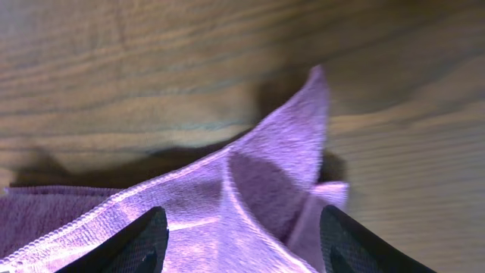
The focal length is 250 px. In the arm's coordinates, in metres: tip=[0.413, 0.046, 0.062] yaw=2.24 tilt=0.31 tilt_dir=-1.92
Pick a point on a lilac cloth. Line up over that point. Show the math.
Lilac cloth: at (253, 190)
Going straight down, the gripper lands at: (252, 186)
Gap right in the image ~ 0.000 m
Gap up in the image ~ -0.003 m
Image right, in the arm's axes = (cos(yaw), sin(yaw)) = (cos(2.24), sin(2.24)) = (-0.620, 0.784)
Image up, in the arm's axes = (-sin(yaw), cos(yaw)) = (-0.784, -0.620)
Move = gap right * image right + gap up * image up = 0.000 * (-0.620, 0.784) + (-0.003) * (-0.784, -0.620) = (0.002, 0.002) m
Goal = tip + move = (0.413, 0.046) + (0.002, 0.002) = (0.415, 0.048) m
Length of the move = sqrt(0.002**2 + 0.002**2) = 0.003 m
Lined up to begin with (within 0.02 m)? 0.003 < 0.02, so yes
